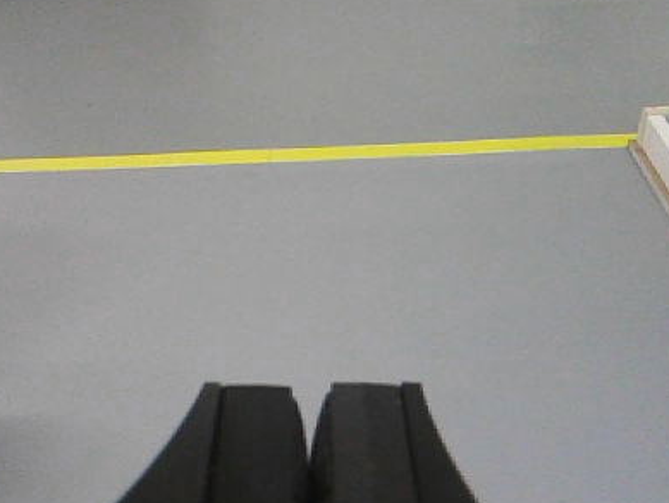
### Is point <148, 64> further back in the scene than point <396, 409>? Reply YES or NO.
YES.

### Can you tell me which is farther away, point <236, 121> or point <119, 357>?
Point <236, 121>.

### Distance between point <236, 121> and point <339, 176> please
About 35 centimetres.

